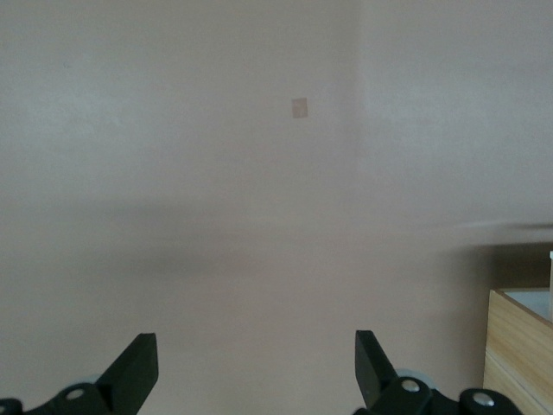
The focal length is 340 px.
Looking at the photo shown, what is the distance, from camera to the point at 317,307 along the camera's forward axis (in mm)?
585

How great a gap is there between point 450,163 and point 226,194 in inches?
14.45

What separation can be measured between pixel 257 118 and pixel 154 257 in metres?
0.295

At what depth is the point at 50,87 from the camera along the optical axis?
1.754ft

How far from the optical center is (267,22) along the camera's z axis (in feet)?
1.672

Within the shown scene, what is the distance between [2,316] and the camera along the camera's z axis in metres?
0.605

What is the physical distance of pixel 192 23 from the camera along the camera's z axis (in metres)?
0.513

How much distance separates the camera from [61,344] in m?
0.611

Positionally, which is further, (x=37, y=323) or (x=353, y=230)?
(x=37, y=323)

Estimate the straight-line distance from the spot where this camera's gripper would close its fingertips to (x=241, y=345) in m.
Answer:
0.476

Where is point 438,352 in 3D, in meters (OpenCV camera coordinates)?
(0.284, 0.252, 0.593)

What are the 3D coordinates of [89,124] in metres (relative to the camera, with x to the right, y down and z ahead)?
(-0.310, -0.141, 0.543)

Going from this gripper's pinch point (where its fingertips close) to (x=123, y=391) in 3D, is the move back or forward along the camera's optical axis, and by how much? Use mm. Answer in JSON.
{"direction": "back", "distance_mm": 46}

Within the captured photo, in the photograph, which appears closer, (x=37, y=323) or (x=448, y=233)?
(x=448, y=233)

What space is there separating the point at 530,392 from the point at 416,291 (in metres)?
0.202

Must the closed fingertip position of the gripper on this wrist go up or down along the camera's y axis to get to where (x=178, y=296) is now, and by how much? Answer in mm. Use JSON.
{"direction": "down", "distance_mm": 89}

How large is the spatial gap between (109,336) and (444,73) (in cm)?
72.3

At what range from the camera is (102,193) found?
56.1 cm

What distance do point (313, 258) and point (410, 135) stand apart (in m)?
0.255

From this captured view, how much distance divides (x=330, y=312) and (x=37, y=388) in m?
0.569

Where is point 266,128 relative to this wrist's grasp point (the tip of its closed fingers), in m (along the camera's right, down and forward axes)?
(-0.010, -0.195, 0.372)

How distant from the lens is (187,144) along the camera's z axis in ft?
1.785

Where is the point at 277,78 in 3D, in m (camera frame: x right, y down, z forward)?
(-0.002, -0.208, 0.523)

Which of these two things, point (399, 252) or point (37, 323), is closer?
point (399, 252)

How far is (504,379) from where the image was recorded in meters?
0.545
